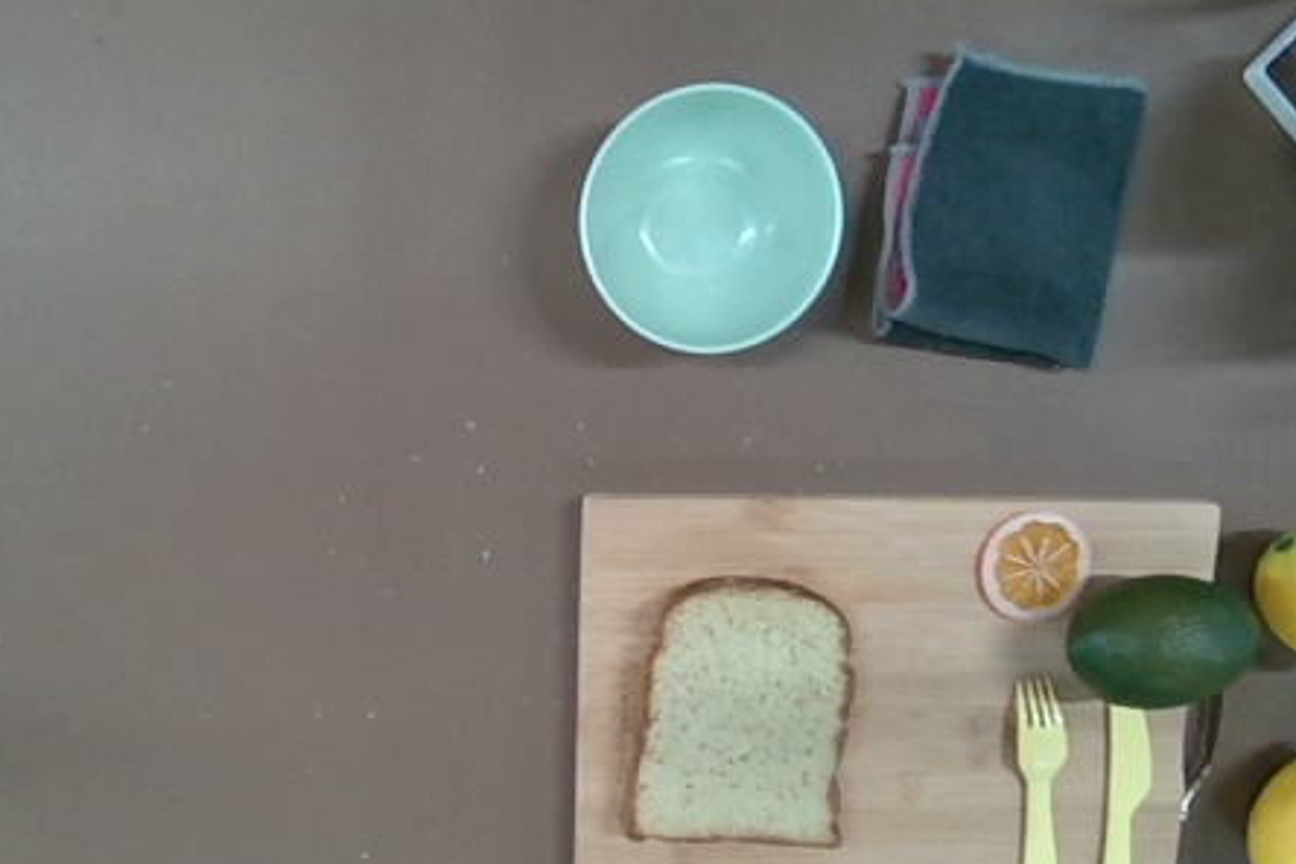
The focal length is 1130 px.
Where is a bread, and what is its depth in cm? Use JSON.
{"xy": [748, 669], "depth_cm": 57.6}
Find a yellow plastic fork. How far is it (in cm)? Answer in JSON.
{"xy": [1034, 699], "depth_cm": 58.7}
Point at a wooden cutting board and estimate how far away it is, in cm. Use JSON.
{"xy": [929, 783], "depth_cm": 60.4}
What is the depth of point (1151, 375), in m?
0.57
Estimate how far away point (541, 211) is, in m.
0.56
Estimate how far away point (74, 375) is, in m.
0.58
